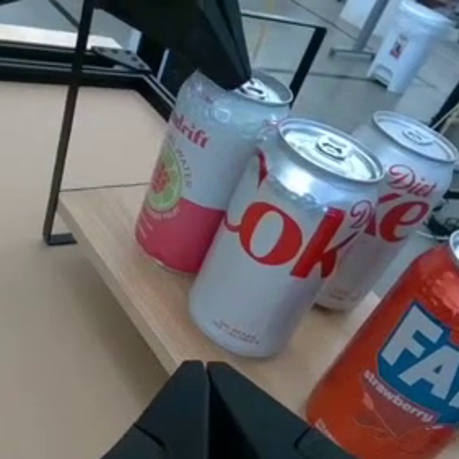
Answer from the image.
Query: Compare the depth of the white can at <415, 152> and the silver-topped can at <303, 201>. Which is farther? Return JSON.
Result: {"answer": "white can"}
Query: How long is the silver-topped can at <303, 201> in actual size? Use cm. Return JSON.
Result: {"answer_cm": 13}
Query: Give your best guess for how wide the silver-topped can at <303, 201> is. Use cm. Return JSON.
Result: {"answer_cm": 6}
